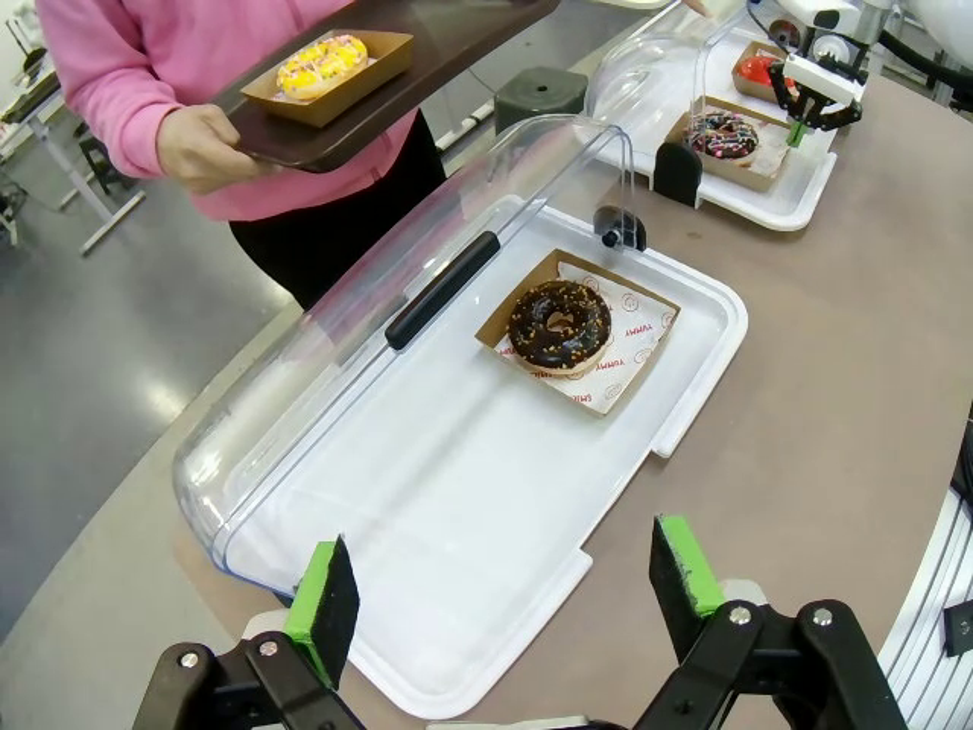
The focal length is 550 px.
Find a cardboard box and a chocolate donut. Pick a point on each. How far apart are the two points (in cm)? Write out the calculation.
Cardboard box: pixel (630, 373), depth ~ 47.7 cm
Chocolate donut: pixel (558, 326), depth ~ 49.2 cm
Offset across the image ~ 7.5 cm
Depth offset = 49.2 - 47.7 = 1.5 cm
Total distance = sqrt(offset across the image**2 + depth offset**2) = sqrt(7.5**2 + 1.5**2) = 7.6 cm
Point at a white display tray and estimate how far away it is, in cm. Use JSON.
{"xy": [464, 479], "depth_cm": 46.1}
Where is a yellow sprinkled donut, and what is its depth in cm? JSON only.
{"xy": [320, 67], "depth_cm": 38.0}
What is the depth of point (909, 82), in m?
1.914
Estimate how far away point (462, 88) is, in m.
2.390
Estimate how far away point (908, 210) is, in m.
0.522
